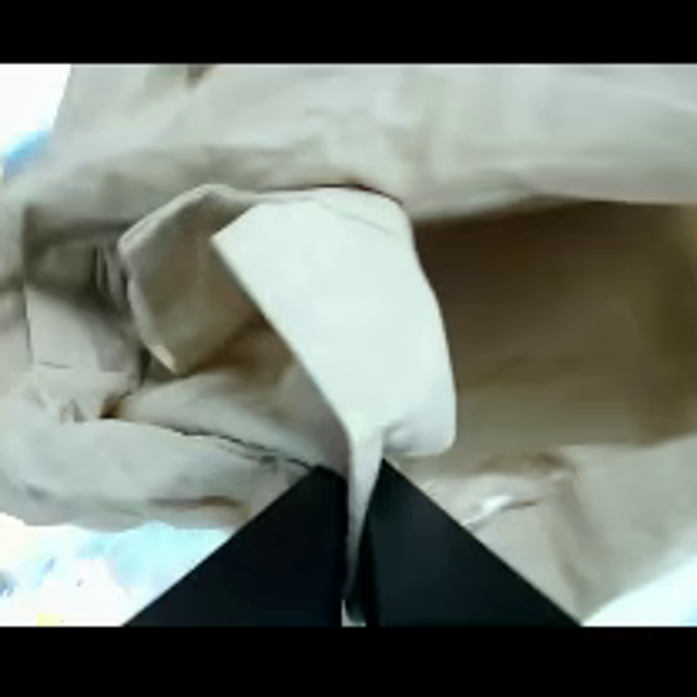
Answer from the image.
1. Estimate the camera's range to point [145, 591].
38.4 centimeters
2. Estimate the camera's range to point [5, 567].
36.8 centimeters
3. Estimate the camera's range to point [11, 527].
36.9 centimeters
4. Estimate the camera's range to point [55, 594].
37.2 centimeters
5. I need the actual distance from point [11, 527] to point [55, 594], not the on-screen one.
3.7 centimeters
